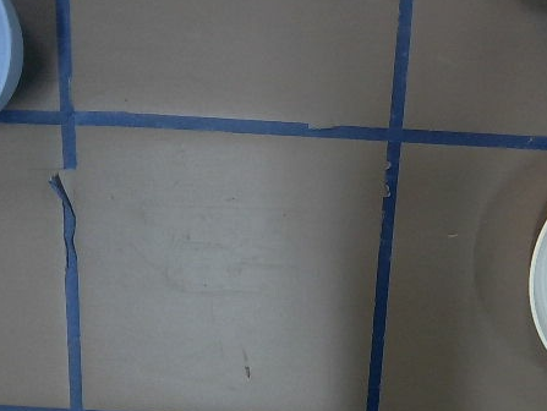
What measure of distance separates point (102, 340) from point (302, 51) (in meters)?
0.271

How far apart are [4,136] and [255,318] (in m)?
0.229

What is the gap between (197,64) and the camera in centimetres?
42.0

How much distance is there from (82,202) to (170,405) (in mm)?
176

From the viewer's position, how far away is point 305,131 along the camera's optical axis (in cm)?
42.1

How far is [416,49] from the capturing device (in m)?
0.407

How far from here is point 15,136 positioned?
43.7 centimetres

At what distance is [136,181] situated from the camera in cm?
43.6

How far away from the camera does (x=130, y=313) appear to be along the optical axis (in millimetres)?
451

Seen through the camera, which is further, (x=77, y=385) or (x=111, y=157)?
(x=77, y=385)

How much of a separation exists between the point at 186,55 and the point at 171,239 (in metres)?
0.135

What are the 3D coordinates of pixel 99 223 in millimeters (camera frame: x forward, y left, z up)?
(443, 131, -14)

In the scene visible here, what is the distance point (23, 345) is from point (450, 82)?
1.266ft

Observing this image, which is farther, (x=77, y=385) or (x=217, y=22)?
(x=77, y=385)

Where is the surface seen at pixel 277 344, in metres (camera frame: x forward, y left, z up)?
(0.447, -0.003, -0.110)

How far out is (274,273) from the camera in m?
0.438

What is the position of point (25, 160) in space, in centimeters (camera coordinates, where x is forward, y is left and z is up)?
(44.0, 18.2, 3.2)

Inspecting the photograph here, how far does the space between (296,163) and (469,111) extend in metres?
0.132

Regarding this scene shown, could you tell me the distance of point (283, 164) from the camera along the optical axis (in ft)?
1.397

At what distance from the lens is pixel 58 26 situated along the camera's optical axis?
424 mm

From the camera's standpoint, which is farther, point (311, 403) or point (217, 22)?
point (311, 403)
